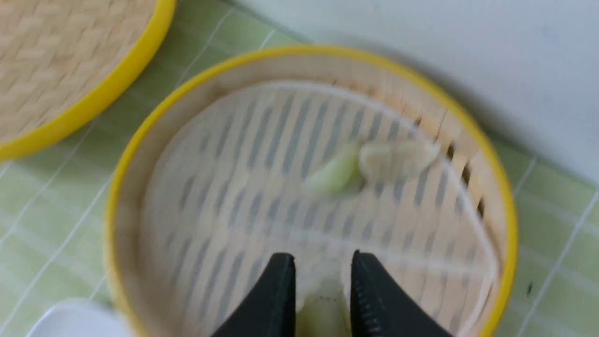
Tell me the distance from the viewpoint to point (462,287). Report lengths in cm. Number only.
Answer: 26.9
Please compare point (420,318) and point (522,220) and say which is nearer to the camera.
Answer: point (420,318)
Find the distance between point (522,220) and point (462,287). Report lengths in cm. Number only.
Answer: 8.2
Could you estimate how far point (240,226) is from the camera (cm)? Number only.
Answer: 31.2
